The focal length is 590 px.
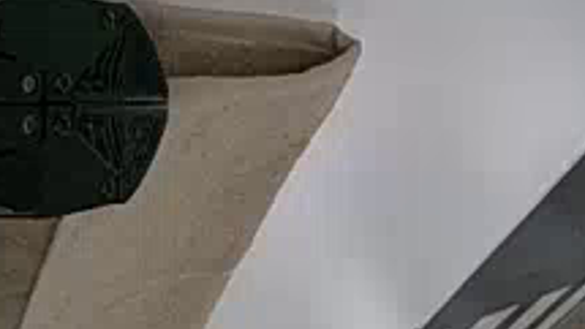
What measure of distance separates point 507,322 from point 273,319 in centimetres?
517.7

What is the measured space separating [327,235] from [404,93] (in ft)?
0.517

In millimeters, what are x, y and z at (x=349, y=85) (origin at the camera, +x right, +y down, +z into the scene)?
(37, -50, 371)

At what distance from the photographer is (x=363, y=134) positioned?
41.6 centimetres

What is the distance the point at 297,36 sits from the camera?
31.6 cm

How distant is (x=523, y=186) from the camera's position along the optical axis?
61.3cm

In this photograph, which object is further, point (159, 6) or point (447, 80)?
point (447, 80)

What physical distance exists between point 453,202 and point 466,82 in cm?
17.6

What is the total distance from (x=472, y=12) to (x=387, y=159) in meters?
0.137

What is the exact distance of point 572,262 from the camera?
15.683 ft

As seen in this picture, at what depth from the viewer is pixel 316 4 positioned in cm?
30.9

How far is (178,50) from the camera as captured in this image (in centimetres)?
29.0

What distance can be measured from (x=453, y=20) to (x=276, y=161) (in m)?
0.146

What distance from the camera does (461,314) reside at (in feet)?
14.040

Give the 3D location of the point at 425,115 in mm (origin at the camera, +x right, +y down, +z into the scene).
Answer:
(100, -37, 432)

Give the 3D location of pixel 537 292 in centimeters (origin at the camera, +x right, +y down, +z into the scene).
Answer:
(210.7, 110.1, 497.0)

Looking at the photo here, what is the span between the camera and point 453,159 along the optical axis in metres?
0.501

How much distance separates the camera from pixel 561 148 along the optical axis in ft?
1.912

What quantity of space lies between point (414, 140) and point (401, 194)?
71mm
